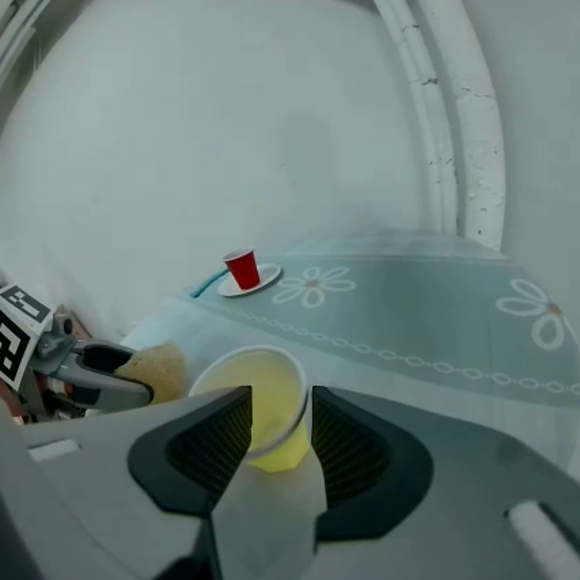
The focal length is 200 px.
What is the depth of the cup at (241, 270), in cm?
43.6
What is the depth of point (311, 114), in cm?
66.1
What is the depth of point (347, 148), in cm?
70.5
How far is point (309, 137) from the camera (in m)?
0.705
